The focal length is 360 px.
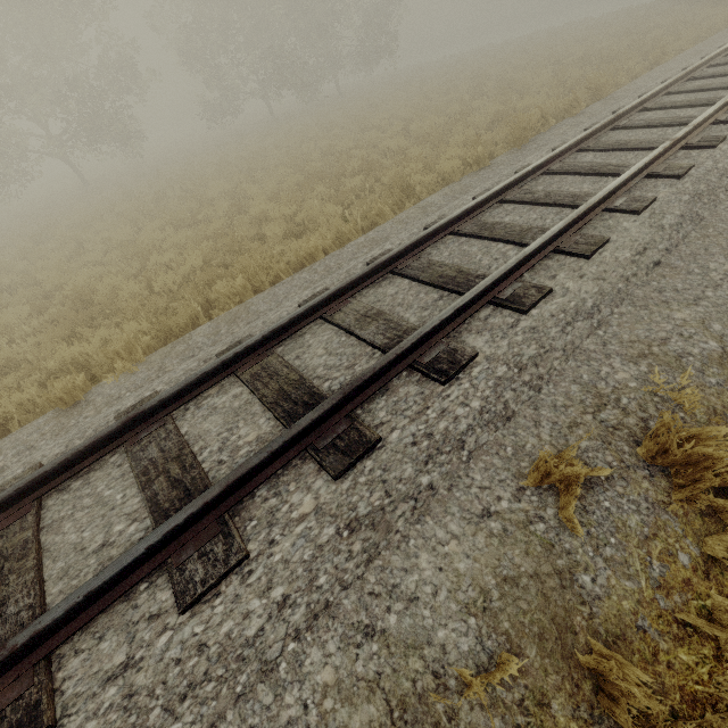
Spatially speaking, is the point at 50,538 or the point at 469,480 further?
the point at 50,538

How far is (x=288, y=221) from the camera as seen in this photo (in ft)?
29.6

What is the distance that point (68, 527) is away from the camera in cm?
300

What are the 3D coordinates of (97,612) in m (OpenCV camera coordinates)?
(-1.70, 1.59, 2.33)

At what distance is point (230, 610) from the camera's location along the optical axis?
2.23 meters

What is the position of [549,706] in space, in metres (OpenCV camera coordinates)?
(0.92, 1.69, 1.79)

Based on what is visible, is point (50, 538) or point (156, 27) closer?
point (50, 538)

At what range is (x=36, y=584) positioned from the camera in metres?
2.61

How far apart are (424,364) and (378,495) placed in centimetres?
128

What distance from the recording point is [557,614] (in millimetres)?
1987

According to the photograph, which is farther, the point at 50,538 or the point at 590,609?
the point at 50,538

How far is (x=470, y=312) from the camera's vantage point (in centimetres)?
375

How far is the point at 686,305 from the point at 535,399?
6.04 feet

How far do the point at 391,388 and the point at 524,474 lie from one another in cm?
127

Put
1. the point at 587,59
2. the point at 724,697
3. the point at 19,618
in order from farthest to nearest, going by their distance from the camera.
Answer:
the point at 587,59
the point at 19,618
the point at 724,697

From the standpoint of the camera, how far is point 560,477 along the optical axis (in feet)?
7.54

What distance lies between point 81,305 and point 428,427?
27.4ft

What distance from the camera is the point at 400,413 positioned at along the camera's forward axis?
3.06 meters

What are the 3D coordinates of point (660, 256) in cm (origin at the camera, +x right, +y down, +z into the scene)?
(327, -119, 402)

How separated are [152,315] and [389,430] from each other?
564cm

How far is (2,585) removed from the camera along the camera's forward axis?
2666 millimetres

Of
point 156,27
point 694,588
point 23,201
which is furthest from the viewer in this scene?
point 23,201
